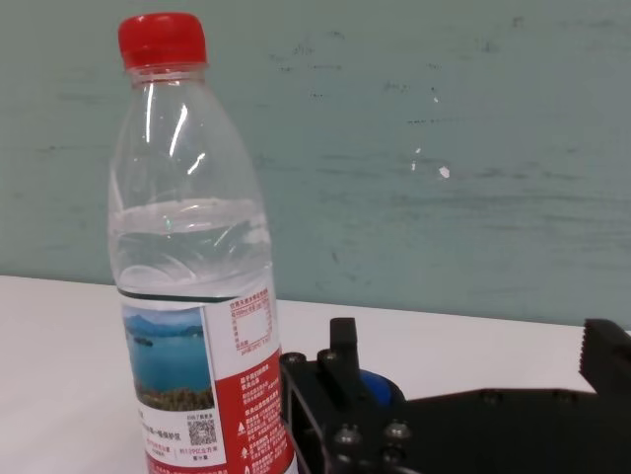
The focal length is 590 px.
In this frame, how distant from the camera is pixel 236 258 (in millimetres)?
226

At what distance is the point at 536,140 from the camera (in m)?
0.449

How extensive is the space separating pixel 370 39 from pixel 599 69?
173 millimetres

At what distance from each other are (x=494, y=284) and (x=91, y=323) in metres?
0.369

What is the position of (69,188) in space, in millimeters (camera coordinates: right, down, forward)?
(-284, -64, 671)

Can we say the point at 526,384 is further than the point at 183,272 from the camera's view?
Yes

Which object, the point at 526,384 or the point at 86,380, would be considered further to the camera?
the point at 86,380

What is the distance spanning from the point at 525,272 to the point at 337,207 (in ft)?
0.551

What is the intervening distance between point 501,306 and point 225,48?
0.330 meters

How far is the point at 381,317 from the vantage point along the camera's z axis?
52.2cm

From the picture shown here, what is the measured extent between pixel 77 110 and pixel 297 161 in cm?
26.3

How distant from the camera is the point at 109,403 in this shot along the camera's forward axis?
1.347 ft

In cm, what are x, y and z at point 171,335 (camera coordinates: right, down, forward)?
(-5.7, 3.3, 22.2)

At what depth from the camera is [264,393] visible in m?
0.242

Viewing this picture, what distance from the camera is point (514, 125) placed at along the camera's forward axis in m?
0.453

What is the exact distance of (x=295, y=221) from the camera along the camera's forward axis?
21.98 inches

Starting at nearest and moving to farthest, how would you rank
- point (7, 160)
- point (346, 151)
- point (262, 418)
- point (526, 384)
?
point (262, 418) → point (526, 384) → point (346, 151) → point (7, 160)

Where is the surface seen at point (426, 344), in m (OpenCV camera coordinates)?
(0.079, 0.076, 0.462)

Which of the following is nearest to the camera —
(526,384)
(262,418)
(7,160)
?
(262,418)

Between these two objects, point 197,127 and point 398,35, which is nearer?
point 197,127

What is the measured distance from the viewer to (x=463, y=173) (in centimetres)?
47.9

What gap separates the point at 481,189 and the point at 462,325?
0.366ft

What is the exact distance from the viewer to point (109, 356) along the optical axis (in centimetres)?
48.6
